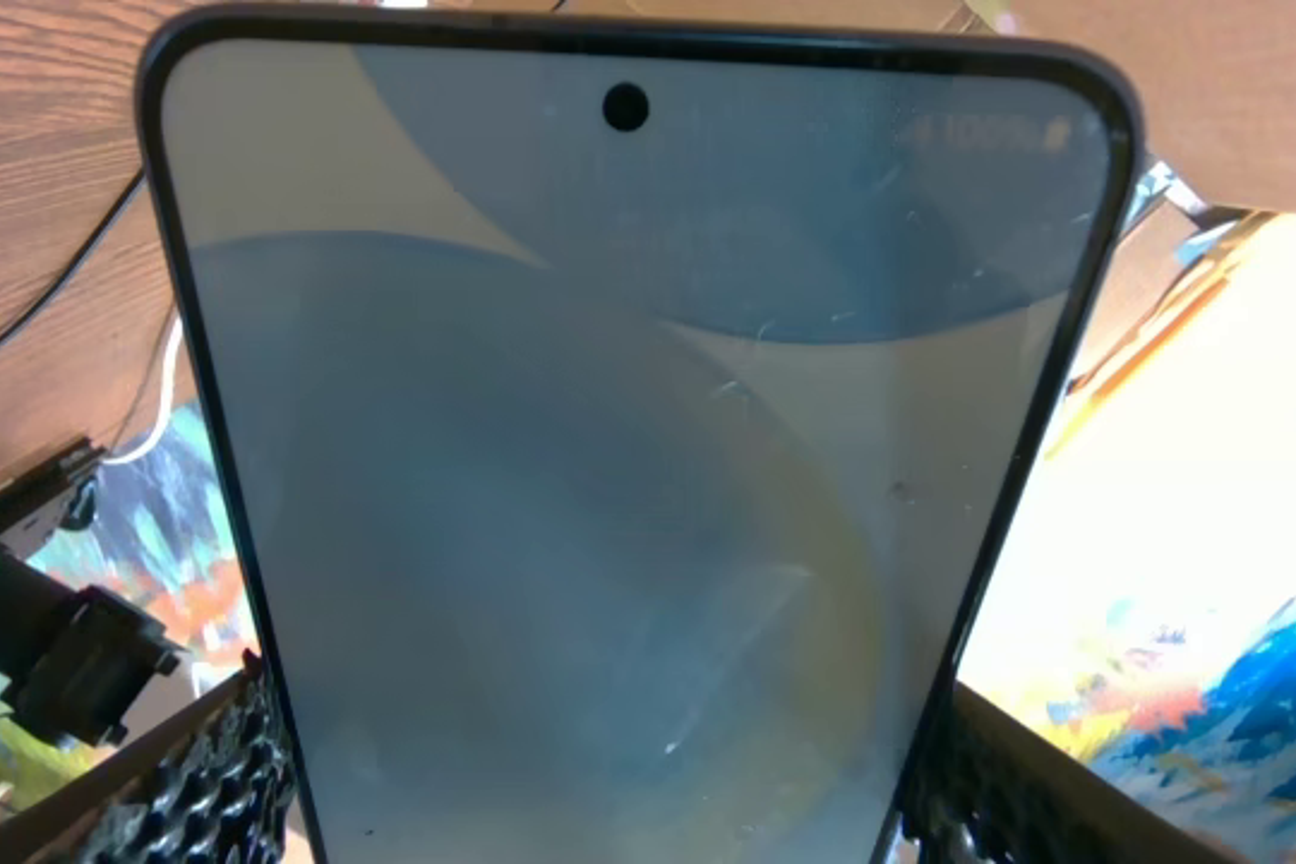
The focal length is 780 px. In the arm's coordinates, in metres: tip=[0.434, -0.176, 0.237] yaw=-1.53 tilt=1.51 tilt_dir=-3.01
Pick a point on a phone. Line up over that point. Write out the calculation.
Phone: at (637, 284)
Spot straight below the gripper: (601, 709)
Error right in the image ≈ 0.045 m
Error up in the image ≈ 0.010 m
Image right, in the arm's axes = (cos(yaw), sin(yaw)) = (cos(-1.53), sin(-1.53)) = (0.041, -0.999)
Image up, in the arm's axes = (-sin(yaw), cos(yaw)) = (0.999, 0.041)
Move = error right × image right + error up × image up = 0.045 × (0.041, -0.999) + 0.010 × (0.999, 0.041) = (0.012, -0.045) m
Target = tip + move = (0.434, -0.176) + (0.012, -0.045) = (0.446, -0.221) m
Distance to move = √(0.012² + (-0.045)²) = 0.047 m
Lined up before moving (within 0.02 m)? 0.047 ≥ 0.02, so no
